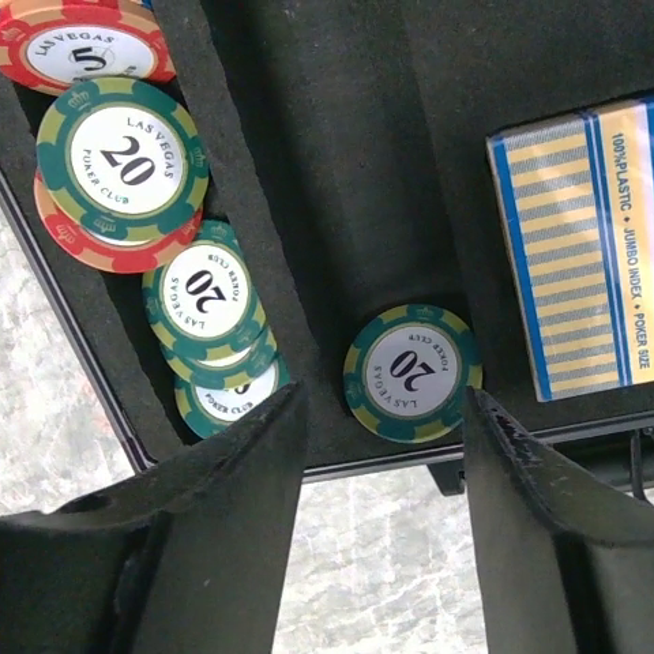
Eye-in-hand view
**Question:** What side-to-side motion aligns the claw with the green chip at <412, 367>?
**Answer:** right 0.7 cm

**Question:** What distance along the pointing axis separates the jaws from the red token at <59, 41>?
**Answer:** 4.8 cm

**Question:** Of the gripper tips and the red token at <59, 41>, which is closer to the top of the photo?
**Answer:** the red token at <59, 41>

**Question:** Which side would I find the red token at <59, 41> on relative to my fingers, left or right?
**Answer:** left

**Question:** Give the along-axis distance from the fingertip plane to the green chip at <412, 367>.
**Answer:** 1.4 cm

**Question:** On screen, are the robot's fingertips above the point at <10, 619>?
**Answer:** yes

